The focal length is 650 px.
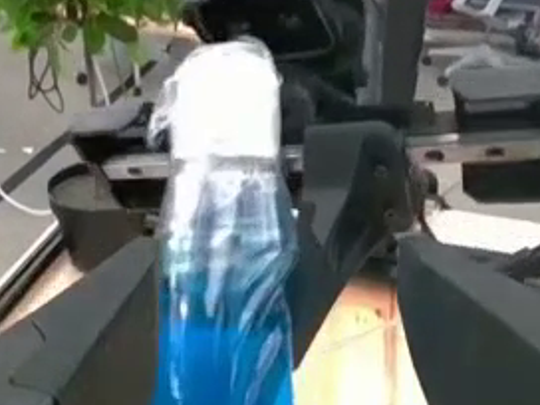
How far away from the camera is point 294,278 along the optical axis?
19.4cm

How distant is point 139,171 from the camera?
267mm

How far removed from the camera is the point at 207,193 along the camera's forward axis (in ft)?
0.552

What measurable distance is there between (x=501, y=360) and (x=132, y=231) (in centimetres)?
64.7

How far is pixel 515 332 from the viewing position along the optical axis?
0.074 m

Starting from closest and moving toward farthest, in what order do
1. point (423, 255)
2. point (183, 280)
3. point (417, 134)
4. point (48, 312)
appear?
1. point (48, 312)
2. point (423, 255)
3. point (183, 280)
4. point (417, 134)

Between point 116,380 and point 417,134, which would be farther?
point 417,134

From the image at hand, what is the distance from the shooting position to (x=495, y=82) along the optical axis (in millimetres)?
206

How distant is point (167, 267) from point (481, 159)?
11.9 centimetres

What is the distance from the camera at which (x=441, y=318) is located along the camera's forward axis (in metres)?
0.092

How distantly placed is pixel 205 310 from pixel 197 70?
6.5 centimetres

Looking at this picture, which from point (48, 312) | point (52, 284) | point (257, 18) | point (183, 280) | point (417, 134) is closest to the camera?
point (48, 312)

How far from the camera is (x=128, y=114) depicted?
0.250 meters

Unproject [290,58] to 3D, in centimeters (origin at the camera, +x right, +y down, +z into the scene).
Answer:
(0.7, -5.1, 22.7)

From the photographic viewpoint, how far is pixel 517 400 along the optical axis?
7.4cm

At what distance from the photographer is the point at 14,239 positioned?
7.375ft

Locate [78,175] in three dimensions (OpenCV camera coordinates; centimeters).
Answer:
(-22.5, -3.2, 74.1)

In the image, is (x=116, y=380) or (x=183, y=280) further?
(x=183, y=280)

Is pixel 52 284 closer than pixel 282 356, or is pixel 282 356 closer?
pixel 282 356

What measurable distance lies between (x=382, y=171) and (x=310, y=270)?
0.046 metres

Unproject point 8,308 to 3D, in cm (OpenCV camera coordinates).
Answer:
(-27.4, 11.1, 66.4)
